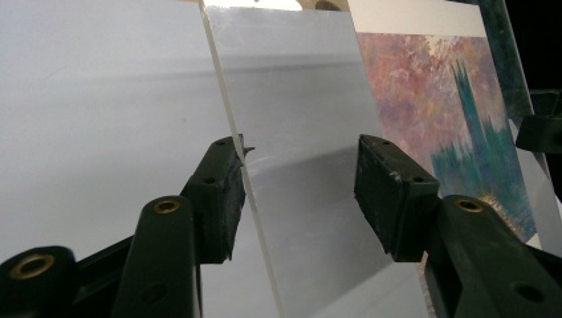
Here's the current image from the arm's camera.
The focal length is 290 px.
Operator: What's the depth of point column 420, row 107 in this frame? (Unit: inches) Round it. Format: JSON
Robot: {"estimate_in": 6}
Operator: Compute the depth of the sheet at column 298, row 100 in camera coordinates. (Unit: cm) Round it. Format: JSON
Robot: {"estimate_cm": 10}
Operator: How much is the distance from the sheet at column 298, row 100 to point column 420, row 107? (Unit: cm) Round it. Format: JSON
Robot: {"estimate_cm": 7}
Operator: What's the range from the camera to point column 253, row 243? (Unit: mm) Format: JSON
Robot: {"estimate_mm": 187}
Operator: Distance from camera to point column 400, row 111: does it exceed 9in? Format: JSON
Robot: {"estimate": false}
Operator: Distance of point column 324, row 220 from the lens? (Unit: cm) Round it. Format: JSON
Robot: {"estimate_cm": 10}
